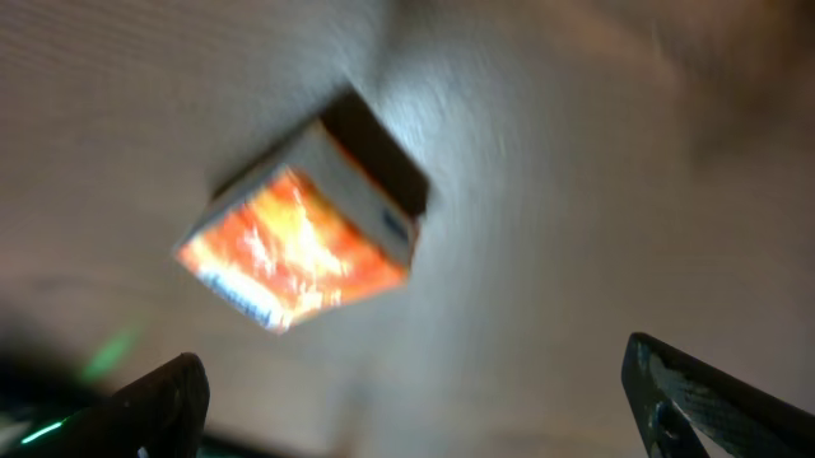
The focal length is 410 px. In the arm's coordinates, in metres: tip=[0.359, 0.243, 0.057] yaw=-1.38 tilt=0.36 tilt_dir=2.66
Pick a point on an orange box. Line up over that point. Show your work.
Orange box: pixel (306, 229)
Going straight down, the gripper lands at: (449, 205)
Gap right in the image ≈ -0.038 m
Gap up in the image ≈ 0.007 m (as if seen from straight overhead; perspective puts the point's pixel below the landing spot)
Image right, in the arm's axes = (cos(yaw), sin(yaw)) = (cos(-1.38), sin(-1.38)) = (0.190, -0.982)
Image up, in the arm's axes = (-sin(yaw), cos(yaw)) = (0.982, 0.190)
Move = gap right × image right + gap up × image up = -0.038 × (0.190, -0.982) + 0.007 × (0.982, 0.190) = (0.000, 0.039) m
Target = tip + move = (0.359, 0.243) + (0.000, 0.039) = (0.359, 0.282) m
Distance to move = √(0.000² + 0.039²) = 0.039 m
Already lined up (within 0.02 m)? 0.039 ≥ 0.02, so no
